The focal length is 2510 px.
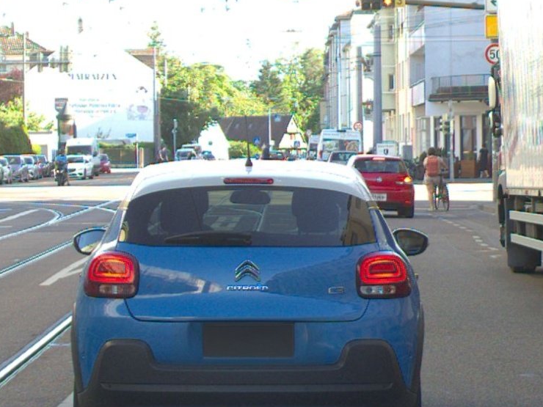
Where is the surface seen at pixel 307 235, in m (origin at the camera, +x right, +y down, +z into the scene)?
(0.17, 0.15, 11.54)

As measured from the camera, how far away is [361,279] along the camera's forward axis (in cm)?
1152

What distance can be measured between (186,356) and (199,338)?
212 millimetres

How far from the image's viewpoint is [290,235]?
37.8 feet

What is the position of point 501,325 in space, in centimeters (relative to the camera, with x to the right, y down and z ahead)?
(202, 107, 2203)

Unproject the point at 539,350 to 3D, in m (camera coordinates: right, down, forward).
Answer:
(2.09, 1.14, 19.52)

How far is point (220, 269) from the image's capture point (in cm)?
1146

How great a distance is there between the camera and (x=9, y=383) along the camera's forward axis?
16587mm

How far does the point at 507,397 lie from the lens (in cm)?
1570

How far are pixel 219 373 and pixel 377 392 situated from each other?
722mm

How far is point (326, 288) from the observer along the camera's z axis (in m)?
11.5

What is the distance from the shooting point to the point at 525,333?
21.6 m

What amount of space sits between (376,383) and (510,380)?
5.83 meters

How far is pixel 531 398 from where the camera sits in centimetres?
1569

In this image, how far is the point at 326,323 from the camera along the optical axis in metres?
11.4

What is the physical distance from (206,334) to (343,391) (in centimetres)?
70
